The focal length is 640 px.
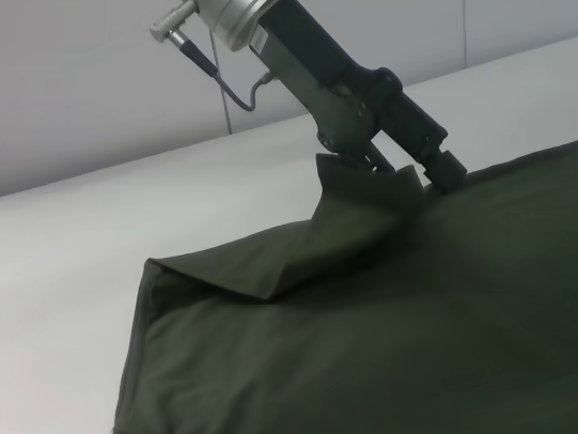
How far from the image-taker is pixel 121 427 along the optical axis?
0.374 meters

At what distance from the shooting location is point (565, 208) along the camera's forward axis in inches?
20.58

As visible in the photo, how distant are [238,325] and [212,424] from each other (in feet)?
0.307

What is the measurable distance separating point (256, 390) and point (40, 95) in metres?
0.577

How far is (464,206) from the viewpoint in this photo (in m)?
0.551

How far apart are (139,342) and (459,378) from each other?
0.214 m

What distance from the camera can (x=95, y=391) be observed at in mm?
419

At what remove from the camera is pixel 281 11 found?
47.9 cm

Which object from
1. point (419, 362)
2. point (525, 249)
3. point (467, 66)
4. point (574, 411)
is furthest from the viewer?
point (467, 66)

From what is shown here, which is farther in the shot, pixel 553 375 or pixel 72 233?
pixel 72 233

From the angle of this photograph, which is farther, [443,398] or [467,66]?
[467,66]

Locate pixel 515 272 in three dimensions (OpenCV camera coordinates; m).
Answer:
(0.156, 0.038, 0.449)

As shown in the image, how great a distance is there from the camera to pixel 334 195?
0.523 metres

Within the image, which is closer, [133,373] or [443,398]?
[443,398]

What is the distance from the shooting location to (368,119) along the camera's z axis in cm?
50.1

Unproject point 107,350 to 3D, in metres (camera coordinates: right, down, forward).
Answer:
(-0.128, 0.094, 0.458)

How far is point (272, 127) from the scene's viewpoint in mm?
876

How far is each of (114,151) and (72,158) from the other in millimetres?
54

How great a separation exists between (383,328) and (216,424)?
0.121 meters

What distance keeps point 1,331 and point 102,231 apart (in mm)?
167

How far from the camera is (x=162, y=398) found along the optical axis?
387 millimetres

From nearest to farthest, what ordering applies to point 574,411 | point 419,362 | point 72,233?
point 574,411, point 419,362, point 72,233

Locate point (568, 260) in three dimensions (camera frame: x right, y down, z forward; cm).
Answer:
(19.5, 3.0, 45.3)
